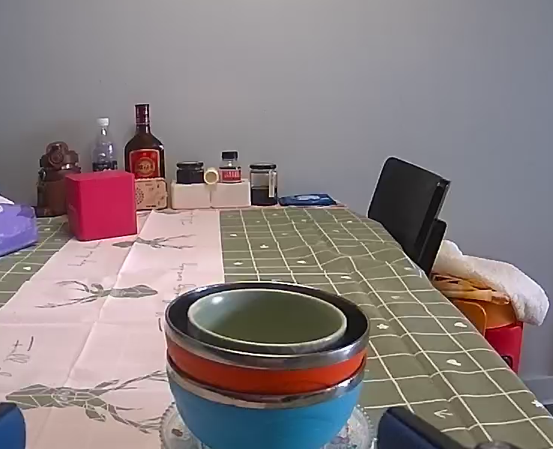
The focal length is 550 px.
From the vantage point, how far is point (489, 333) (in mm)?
1203

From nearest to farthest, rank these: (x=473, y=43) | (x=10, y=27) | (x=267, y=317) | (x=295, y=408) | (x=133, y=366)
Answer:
1. (x=295, y=408)
2. (x=267, y=317)
3. (x=133, y=366)
4. (x=10, y=27)
5. (x=473, y=43)

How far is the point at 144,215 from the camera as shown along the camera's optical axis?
1237 mm

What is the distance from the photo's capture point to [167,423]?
15.00 inches

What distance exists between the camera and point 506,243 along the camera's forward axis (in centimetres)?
154.0

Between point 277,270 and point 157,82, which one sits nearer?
point 277,270

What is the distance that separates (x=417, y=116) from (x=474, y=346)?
979mm

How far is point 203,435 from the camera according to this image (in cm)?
32.8

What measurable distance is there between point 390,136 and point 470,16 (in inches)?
16.37

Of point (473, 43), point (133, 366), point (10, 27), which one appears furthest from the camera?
point (473, 43)

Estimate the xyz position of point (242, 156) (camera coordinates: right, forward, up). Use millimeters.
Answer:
(-84, 1420, 173)

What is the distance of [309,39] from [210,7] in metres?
0.26

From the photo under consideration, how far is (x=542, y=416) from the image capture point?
1.400 ft

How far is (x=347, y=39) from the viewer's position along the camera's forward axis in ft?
4.56

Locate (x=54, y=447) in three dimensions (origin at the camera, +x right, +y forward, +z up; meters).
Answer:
(-0.166, 0.378, -0.169)

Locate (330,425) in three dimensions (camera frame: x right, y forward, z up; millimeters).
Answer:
(34, 319, -118)

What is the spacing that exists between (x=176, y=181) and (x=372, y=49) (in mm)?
607

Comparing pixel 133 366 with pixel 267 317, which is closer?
pixel 267 317

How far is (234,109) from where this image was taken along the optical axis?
1.40m

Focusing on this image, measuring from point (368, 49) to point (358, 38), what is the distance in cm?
3.7

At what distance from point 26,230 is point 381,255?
631mm

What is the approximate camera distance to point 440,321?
649 millimetres

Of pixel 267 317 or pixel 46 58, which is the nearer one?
pixel 267 317
